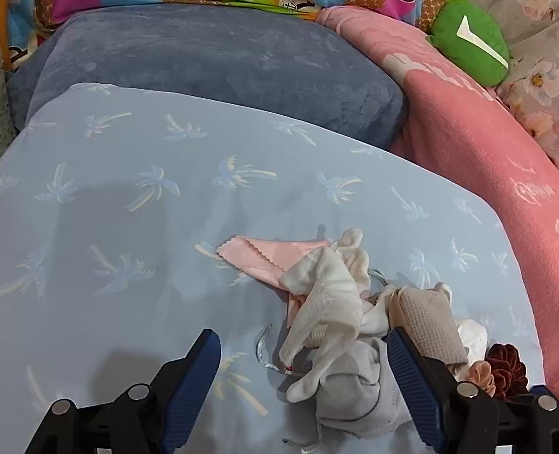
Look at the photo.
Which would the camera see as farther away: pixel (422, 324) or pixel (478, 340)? pixel (478, 340)
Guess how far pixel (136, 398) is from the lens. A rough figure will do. about 7 cm
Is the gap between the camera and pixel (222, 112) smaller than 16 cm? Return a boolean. false
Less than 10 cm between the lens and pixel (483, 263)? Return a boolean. false
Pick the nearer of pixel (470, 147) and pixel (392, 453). pixel (392, 453)
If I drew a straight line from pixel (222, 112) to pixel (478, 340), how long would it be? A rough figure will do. about 34 cm
